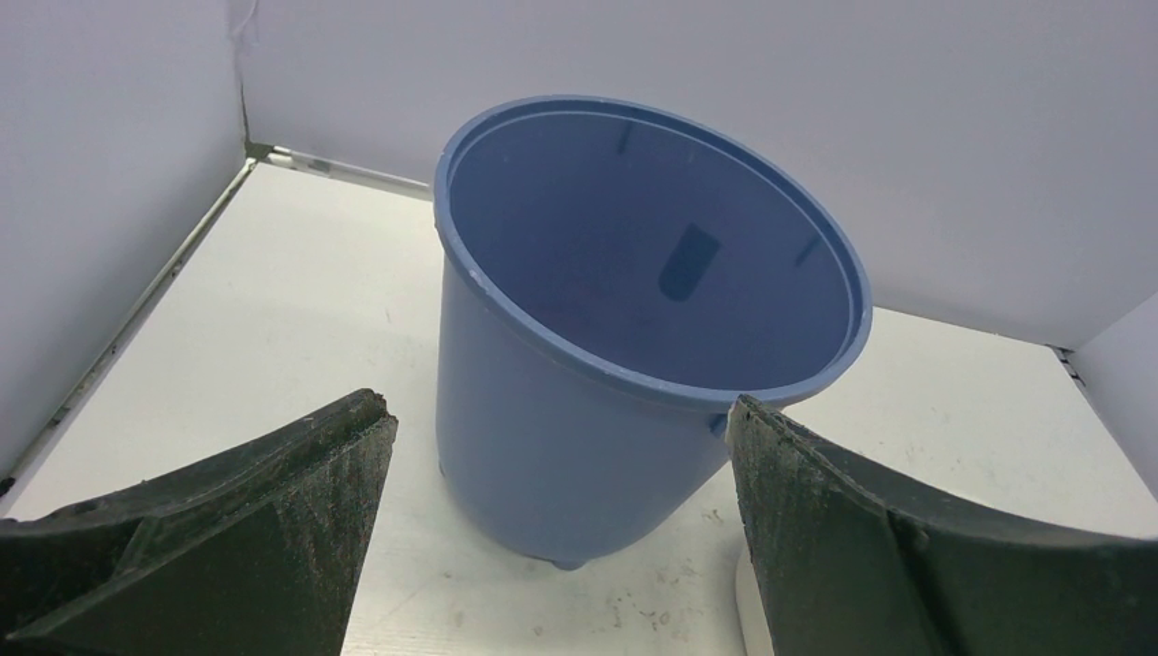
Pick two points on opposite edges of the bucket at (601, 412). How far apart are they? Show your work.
Actual size ≈ 22.7 cm
Edges: (457, 132), (726, 460)
Size in pixels = √((726 − 457)² + (460 − 132)²) = 424 px
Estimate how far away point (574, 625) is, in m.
0.434
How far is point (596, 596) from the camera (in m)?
0.452
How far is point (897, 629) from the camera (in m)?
0.069
